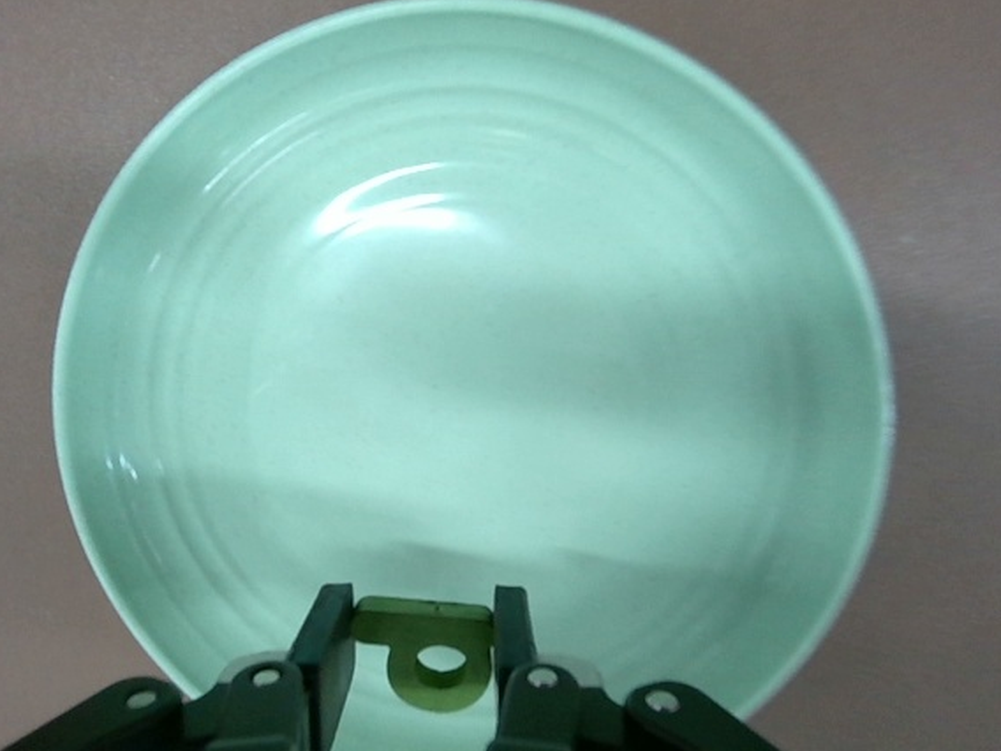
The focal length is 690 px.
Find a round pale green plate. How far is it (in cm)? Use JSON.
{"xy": [464, 300], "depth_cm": 17.8}
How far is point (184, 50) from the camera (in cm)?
17.5
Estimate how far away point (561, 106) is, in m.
0.162
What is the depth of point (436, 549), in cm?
19.2
